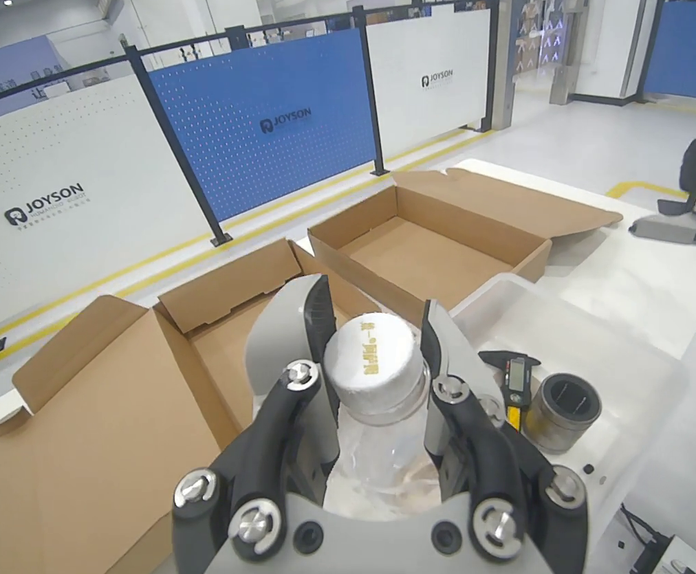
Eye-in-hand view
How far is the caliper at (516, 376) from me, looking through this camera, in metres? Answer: 0.35
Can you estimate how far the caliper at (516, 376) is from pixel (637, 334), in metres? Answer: 0.19
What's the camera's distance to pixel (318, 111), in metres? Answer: 2.46
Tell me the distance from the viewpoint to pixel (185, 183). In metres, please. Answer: 2.21
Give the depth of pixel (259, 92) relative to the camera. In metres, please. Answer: 2.20
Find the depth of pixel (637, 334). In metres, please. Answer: 0.38
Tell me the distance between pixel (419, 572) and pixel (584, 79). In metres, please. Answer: 5.00
